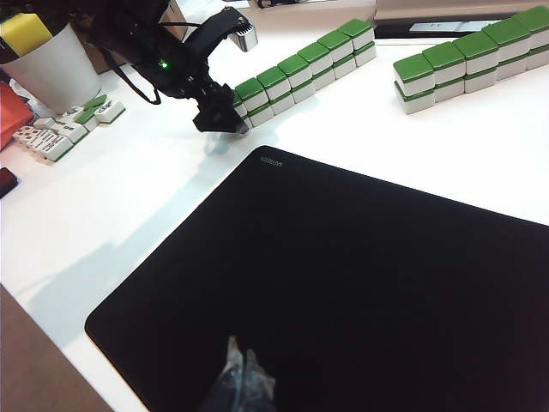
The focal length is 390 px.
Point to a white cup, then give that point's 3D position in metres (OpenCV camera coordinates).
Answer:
[54, 70], at (-0.422, -0.251, 0.735)

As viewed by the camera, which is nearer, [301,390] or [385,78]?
[301,390]

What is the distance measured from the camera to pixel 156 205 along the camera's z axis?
0.494 m

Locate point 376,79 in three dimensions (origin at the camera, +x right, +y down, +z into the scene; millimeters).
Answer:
(127, -165, 514)

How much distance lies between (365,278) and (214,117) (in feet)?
0.881

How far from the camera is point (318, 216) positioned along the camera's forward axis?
38.2cm

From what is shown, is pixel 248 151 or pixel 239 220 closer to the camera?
pixel 239 220

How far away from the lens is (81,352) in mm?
377

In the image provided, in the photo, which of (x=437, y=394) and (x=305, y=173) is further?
(x=305, y=173)

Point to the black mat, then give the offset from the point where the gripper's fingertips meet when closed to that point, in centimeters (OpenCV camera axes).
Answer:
(343, 275), offset (6.3, 2.2, 23.3)

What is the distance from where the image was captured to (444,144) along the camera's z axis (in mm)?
394

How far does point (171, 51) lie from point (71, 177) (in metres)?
0.319

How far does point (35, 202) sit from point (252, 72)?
1.314 ft

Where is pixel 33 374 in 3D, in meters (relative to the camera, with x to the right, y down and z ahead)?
(-0.878, 0.607, 1.393)

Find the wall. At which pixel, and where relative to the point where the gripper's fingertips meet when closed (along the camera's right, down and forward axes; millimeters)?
[302, 64], offset (39, -222, 420)

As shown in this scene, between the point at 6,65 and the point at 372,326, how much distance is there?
0.782m

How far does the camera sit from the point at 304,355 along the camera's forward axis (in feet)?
0.965

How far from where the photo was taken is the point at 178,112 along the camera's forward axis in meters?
0.648

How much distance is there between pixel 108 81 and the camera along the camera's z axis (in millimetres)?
863

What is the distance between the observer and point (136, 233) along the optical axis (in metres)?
0.470
